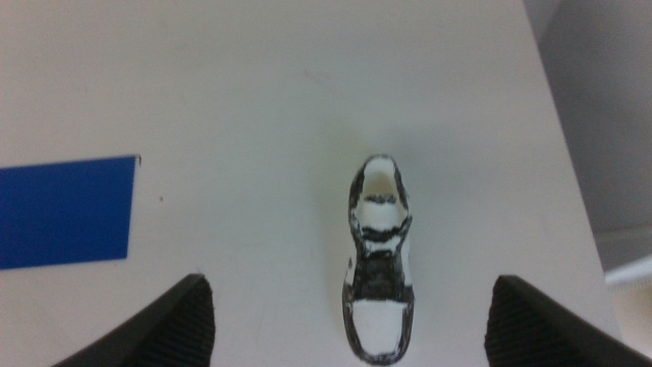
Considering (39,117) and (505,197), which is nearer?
(505,197)

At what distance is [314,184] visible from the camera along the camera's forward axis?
0.410 metres

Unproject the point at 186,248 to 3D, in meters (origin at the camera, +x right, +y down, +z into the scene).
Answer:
(-0.113, 0.053, 0.396)

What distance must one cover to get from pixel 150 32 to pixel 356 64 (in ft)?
0.736

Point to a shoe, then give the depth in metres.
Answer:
(379,258), 0.320 metres

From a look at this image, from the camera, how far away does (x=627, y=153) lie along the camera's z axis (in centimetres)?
52.7

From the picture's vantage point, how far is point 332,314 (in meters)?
0.361

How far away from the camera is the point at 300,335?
1.172 feet

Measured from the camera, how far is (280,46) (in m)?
0.473

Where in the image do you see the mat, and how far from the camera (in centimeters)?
(64, 208), 41.9 centimeters

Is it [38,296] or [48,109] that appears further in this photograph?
[48,109]

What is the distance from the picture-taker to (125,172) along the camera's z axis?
42.8cm

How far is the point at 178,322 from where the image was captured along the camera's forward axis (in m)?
0.095

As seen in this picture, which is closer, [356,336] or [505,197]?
[356,336]

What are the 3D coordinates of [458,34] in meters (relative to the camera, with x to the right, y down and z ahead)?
(0.140, -0.152, 0.463)

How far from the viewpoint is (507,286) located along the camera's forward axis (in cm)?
10.8

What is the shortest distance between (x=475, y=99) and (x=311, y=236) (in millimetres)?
200

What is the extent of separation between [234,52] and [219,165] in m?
0.128

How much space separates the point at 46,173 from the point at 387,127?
323mm
